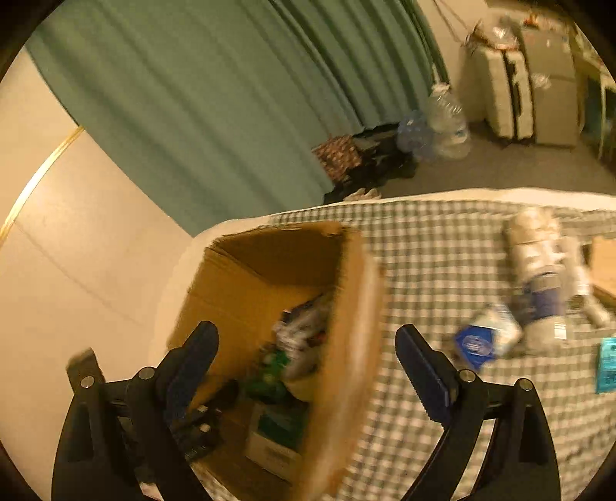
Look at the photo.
Does the surface at (333, 384) or the surface at (310, 387) sit farther from the camera? Answer: I think the surface at (310, 387).
Has the surface at (269, 433) got more than 30 cm of space between it and the camera? True or false? Answer: false
Depth estimate for the surface at (218, 129), please. Round it. Answer: I'd say 78 cm.
Less than 39 cm from the camera: is that where the surface at (266, 447) is? True or false? Answer: true
Not the pixel distance, the real one: how far is the surface at (258, 236) from the surface at (218, 129)? Round it. Answer: Close to 76 cm.
I want to know how far the surface at (372, 69) is from the camera. Round it. Answer: 130 cm.
What is the distance between the camera and the surface at (258, 236)? Round it. Answer: Close to 27 cm.
